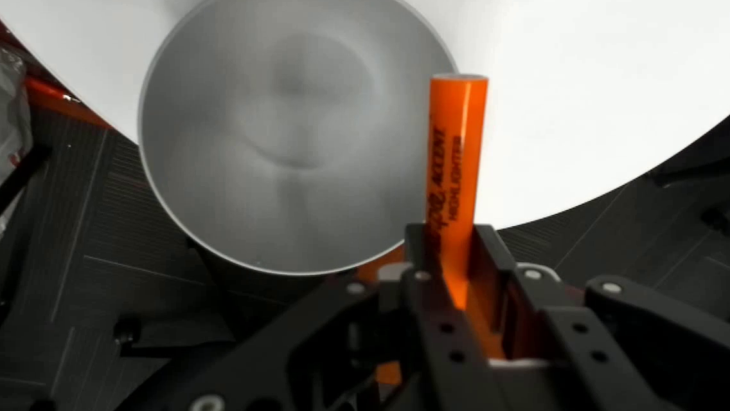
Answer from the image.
Point to the bowl.
x=295, y=215
The spot at x=33, y=246 is how far from the camera? Reply in plain English.
About 113.2 cm.
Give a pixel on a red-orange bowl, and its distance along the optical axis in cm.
There isn't a red-orange bowl in this view.
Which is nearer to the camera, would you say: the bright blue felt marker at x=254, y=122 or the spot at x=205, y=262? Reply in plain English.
I'd need a view that shows the bright blue felt marker, and this one doesn't.
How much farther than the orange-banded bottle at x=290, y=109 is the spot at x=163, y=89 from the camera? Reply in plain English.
I'd need a view that shows the orange-banded bottle, and this one doesn't.
Could you estimate how far the marker is from the camera? Reply in plain English.
Around 13.7 cm.
